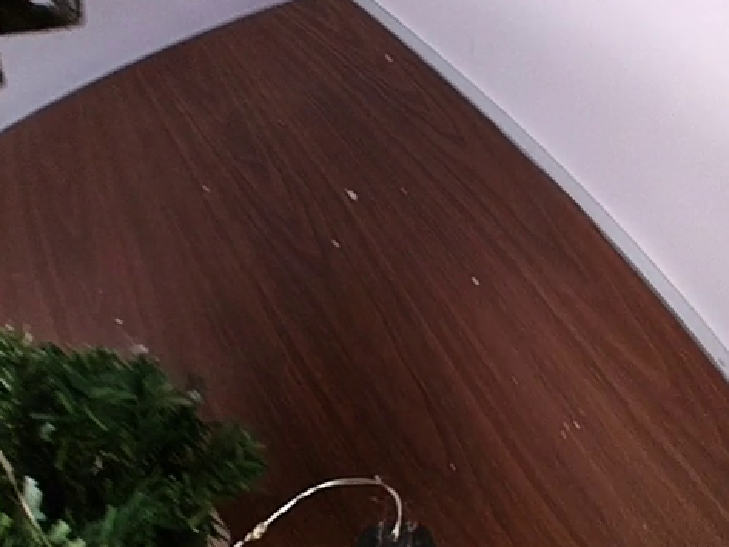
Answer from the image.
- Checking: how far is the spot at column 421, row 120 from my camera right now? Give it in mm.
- around 528 mm
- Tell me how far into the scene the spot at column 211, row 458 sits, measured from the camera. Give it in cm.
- around 19.5 cm
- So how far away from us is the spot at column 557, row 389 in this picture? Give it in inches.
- around 14.9 in
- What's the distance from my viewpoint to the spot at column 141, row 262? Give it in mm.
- around 446 mm
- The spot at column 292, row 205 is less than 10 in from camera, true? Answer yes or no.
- no
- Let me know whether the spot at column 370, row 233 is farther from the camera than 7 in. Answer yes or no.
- yes
